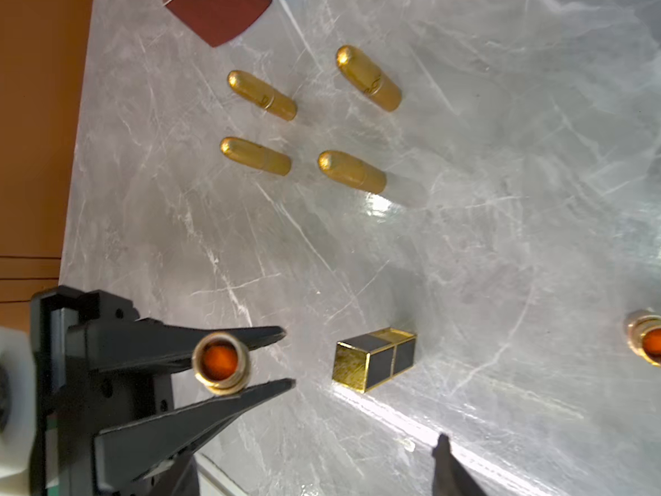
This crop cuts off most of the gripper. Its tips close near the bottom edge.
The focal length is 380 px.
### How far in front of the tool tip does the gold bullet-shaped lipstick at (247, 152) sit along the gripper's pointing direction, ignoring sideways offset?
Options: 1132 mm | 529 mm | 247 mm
247 mm

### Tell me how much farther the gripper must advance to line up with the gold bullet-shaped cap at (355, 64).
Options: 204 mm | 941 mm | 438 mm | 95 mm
204 mm

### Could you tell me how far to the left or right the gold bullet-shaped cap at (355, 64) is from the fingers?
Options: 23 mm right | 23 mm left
23 mm right

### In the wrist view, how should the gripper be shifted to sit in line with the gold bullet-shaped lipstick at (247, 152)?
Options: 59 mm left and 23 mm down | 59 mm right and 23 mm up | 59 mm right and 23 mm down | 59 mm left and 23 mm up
59 mm left and 23 mm up

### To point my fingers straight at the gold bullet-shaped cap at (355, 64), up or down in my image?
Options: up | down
up

